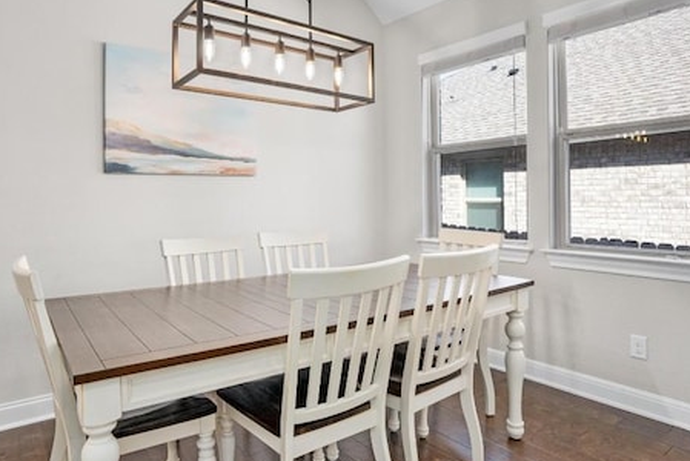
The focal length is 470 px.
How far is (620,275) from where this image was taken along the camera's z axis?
2.82 m

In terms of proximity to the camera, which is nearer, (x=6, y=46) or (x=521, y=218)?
(x=6, y=46)

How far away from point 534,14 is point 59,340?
3.23 metres

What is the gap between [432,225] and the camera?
3.94m

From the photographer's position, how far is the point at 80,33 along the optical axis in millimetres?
2579

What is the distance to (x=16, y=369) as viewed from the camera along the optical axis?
98.1 inches

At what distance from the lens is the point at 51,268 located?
8.42ft

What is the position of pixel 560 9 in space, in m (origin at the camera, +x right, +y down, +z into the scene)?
(1.34, -1.39, 2.94)

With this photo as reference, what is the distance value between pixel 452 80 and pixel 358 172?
41.9 inches

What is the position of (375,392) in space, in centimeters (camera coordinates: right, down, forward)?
(10, 57, 174)

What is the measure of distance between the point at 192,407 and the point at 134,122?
185 centimetres

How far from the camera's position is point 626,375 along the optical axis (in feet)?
9.25

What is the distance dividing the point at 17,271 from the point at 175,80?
100cm

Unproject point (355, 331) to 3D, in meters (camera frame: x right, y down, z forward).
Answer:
(0.03, 0.33, 1.58)

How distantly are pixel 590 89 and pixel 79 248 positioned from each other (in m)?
3.20

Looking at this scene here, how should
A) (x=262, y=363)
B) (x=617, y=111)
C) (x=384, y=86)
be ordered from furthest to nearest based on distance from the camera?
(x=384, y=86) → (x=617, y=111) → (x=262, y=363)

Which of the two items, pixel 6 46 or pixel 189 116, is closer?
pixel 6 46

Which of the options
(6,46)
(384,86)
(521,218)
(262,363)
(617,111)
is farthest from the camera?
(384,86)

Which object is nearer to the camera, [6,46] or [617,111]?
[6,46]

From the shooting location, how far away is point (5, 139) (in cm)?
238

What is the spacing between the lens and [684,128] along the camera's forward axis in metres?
2.56

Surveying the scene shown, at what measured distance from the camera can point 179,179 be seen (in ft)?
9.85

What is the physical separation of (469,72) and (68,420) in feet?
10.9
